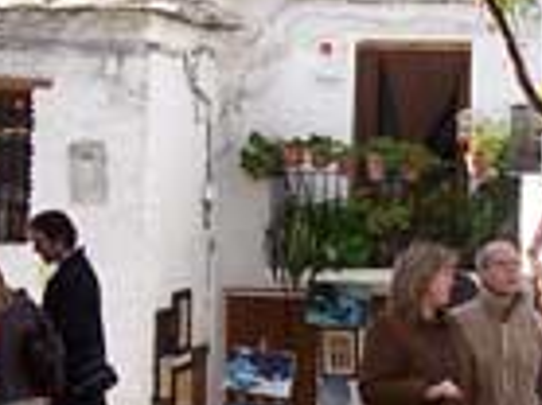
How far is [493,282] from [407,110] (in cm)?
1465

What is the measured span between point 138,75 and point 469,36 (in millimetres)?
3725

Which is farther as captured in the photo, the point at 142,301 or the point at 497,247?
the point at 142,301

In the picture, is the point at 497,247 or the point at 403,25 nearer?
the point at 497,247

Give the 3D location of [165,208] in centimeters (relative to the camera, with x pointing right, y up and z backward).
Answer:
(-85, -5, -2334)

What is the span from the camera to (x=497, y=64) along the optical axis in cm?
2486

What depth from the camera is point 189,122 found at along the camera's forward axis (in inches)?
944

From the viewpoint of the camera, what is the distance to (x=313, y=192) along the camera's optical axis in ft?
81.7

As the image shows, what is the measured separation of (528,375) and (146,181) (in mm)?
12318

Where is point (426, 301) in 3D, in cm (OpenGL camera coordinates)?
(56, -36, -1023)

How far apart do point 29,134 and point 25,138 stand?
67mm

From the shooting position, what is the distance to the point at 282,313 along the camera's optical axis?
25.2 metres

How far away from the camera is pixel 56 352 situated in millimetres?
11152

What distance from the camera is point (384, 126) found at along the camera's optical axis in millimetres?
25316

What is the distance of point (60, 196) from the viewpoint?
22955 millimetres

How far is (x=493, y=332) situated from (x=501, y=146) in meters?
13.7

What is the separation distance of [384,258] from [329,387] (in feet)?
4.09

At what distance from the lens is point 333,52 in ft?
82.5

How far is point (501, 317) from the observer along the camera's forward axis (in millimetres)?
10600

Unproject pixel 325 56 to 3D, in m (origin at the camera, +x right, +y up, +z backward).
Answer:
(0.48, 1.28, -25.16)
